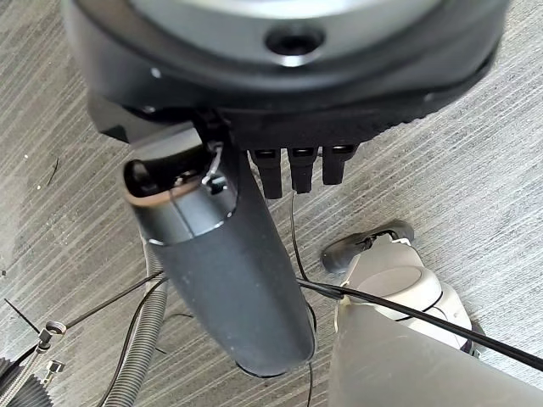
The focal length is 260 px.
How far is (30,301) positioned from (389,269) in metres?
1.077

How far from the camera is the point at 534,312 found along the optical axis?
50.4cm

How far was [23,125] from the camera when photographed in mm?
754

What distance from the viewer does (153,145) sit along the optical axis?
0.067 meters

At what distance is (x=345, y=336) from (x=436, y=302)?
10.8 centimetres

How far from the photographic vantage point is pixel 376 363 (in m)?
0.134

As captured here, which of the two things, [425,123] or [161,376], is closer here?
[425,123]

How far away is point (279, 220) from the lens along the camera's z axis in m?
0.600

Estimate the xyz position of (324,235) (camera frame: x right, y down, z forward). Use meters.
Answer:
(0.123, 0.050, 0.578)

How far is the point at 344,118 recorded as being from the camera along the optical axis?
6.3 cm

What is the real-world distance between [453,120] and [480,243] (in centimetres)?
25.3

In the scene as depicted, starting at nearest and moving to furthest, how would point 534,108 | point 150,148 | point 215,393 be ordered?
1. point 150,148
2. point 534,108
3. point 215,393

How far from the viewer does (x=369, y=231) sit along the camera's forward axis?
552 millimetres

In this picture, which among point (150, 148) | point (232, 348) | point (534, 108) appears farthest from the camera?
point (534, 108)

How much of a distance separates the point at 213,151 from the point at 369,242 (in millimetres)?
501

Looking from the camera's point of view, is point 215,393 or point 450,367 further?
point 215,393

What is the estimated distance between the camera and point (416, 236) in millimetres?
540

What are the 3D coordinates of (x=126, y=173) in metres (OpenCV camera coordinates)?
(-0.041, -0.012, 0.073)

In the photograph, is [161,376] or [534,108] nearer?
[534,108]

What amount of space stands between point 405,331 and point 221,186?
0.495ft

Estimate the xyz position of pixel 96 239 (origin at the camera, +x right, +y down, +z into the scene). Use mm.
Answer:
(-499, 75, 730)

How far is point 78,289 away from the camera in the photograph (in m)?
0.764
